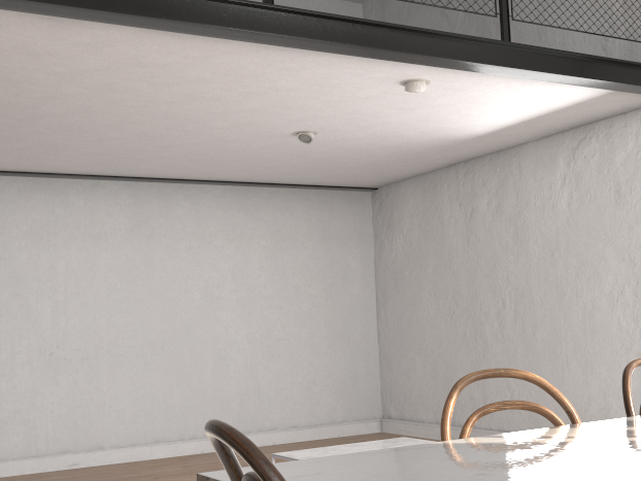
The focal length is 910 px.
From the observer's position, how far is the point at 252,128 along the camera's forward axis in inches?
252

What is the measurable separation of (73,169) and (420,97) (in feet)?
10.9

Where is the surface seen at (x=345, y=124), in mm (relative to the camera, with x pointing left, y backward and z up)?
(-178, -6356, 807)

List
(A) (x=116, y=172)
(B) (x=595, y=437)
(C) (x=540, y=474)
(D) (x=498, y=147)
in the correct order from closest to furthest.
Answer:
(C) (x=540, y=474)
(B) (x=595, y=437)
(D) (x=498, y=147)
(A) (x=116, y=172)

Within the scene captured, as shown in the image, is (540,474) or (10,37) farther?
(10,37)

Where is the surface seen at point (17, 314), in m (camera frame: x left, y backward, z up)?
(2.49, -7.72, -0.61)

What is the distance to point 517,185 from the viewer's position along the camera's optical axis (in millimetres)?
7337

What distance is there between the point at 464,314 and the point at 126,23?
4651 millimetres

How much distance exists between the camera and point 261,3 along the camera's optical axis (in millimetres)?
4359

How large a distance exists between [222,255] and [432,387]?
230cm

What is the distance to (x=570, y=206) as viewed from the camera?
267 inches

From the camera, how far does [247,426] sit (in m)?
8.53

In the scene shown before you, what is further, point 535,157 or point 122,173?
point 122,173

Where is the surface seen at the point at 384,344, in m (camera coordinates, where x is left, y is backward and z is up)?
(-0.65, -9.15, -1.05)

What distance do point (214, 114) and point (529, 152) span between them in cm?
266

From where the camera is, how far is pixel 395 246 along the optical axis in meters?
8.99

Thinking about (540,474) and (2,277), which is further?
(2,277)

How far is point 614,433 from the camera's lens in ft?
6.47

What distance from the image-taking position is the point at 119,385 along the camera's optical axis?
26.4 feet

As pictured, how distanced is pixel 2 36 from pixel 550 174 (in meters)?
4.20

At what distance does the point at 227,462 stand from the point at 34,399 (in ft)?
22.0

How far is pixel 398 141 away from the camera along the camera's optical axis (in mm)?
7007

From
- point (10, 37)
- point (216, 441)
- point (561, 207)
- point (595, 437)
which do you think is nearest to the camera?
point (216, 441)
